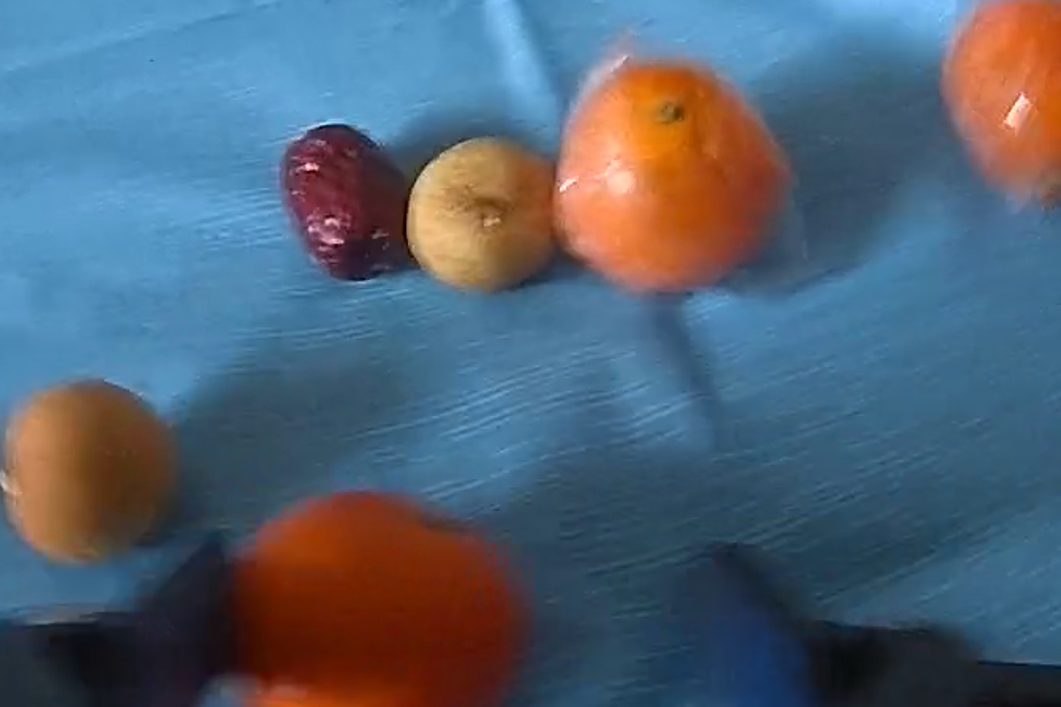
- the tan round fruit seen at x=479, y=222 physical width (centimeters): 2.4
- depth to the tan round fruit seen at x=479, y=222 (centimeters): 19.3
